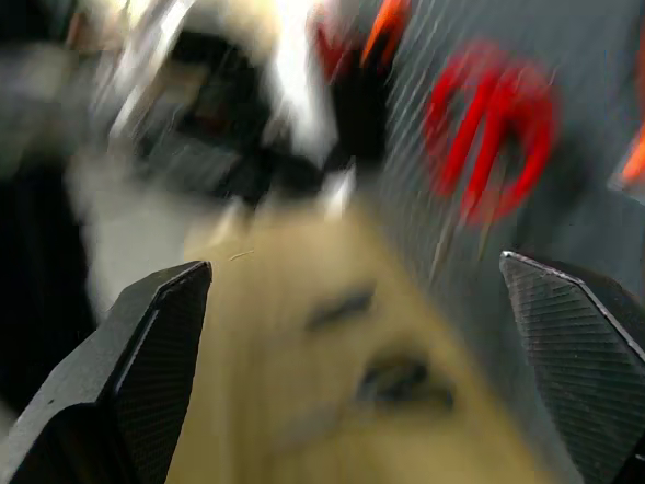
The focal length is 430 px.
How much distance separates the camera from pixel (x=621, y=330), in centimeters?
6.7 centimeters
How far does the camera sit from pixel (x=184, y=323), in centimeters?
8.4 centimeters
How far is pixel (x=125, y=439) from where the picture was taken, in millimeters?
62 millimeters
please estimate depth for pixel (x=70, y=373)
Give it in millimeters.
62 millimeters
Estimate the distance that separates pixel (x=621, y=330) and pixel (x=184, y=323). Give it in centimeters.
7.6 centimeters
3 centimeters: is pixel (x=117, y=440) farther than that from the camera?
yes
